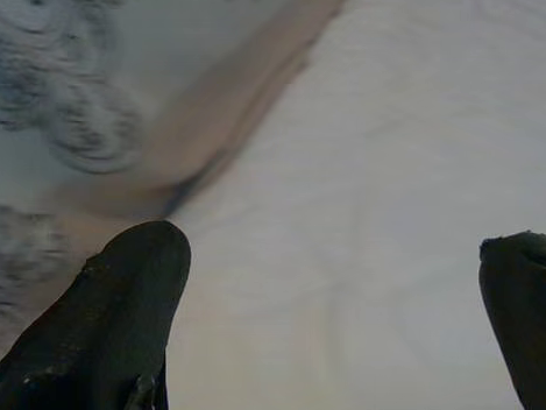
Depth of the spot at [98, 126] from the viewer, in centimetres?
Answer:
36.0 centimetres
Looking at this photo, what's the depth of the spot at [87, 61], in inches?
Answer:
14.0 inches
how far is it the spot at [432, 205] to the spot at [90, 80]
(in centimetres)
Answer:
29.5 centimetres
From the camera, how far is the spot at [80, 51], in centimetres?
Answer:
34.8 centimetres
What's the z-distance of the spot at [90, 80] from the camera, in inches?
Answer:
14.0 inches
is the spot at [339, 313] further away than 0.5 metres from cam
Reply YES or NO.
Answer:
NO
